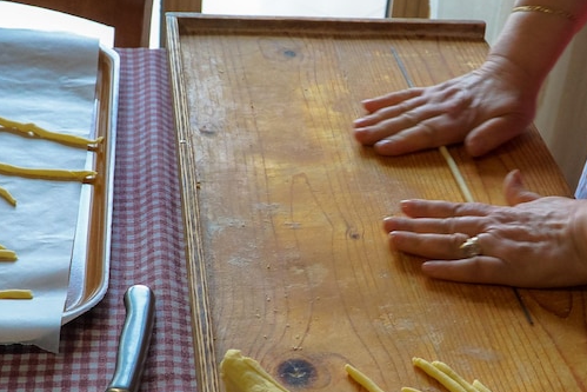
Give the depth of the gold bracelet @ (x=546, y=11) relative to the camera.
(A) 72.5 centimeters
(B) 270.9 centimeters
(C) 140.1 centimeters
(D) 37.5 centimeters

C

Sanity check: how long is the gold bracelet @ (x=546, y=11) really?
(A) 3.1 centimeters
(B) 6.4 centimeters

B

